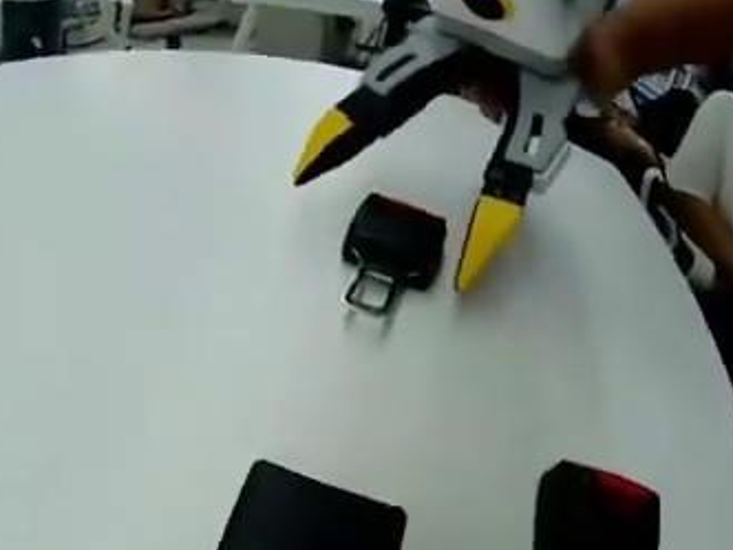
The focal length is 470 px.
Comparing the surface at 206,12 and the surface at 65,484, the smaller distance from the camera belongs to the surface at 65,484.
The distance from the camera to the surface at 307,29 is 1975 millimetres.
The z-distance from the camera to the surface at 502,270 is 292 millimetres.
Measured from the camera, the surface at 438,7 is 232 millimetres away.
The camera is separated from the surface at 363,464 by 164 millimetres.
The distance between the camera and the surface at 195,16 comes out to 2133 millimetres.
